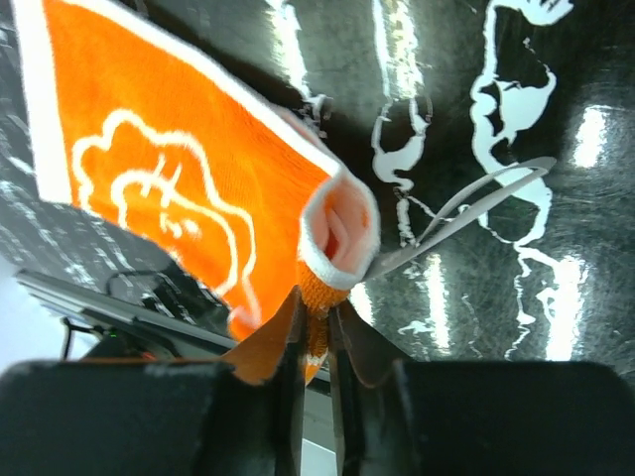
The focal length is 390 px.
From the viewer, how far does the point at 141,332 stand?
46.6cm

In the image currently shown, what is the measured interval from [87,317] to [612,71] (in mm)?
615

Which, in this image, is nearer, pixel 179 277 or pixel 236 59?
pixel 236 59

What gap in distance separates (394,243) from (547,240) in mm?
63

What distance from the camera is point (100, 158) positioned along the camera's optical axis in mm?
223

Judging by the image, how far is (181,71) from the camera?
16.6 centimetres

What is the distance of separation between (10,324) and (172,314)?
18.80 inches

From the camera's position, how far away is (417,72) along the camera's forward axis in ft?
0.420

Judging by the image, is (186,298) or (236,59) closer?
(236,59)

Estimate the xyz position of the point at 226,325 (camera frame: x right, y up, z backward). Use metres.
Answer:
(-0.084, -0.074, -0.344)

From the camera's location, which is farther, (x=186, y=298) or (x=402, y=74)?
(x=186, y=298)

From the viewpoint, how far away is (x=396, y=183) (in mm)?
160

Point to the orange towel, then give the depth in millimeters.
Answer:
[198, 188], 202 millimeters

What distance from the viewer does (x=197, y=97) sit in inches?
6.69

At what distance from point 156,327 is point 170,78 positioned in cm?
35.2

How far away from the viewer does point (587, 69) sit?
10.5 centimetres

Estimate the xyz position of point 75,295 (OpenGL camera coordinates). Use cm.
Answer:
(-34.0, -7.3, -53.3)

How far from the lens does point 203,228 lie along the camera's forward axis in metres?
0.221
